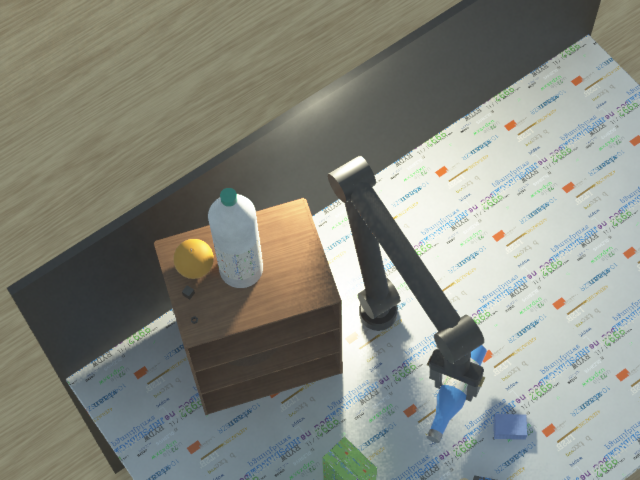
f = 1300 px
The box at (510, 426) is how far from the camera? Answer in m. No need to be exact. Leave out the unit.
2.8
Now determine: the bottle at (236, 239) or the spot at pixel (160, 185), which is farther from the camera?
spot at pixel (160, 185)
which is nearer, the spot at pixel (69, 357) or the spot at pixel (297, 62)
spot at pixel (69, 357)
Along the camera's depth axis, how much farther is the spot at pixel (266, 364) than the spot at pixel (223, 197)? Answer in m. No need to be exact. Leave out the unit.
0.5
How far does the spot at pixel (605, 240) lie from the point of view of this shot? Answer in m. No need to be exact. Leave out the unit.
3.1
